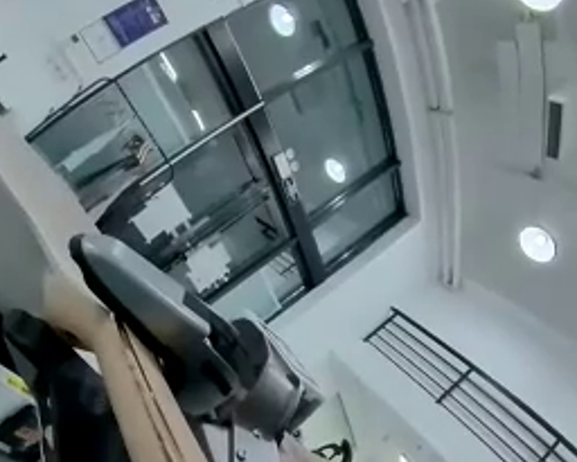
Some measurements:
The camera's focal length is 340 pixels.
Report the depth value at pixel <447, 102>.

12.7 feet

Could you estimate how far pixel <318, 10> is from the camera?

11.3 feet

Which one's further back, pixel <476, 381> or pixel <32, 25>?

pixel <476, 381>

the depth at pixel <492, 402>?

12.1 feet

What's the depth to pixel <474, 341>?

14.5 feet

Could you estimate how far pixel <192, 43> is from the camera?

9.2 feet

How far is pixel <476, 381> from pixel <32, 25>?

18.5 feet

